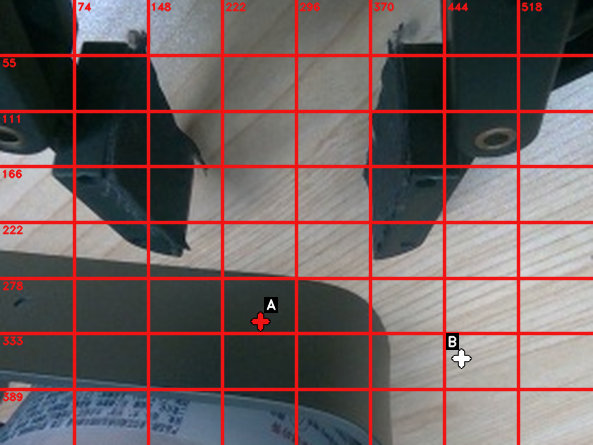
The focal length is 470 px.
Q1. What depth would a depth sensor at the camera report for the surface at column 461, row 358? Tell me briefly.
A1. Somewhere near 134 mm.

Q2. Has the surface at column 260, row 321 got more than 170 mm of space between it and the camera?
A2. no

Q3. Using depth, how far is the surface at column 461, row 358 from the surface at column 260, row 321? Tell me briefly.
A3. roughly 63 mm

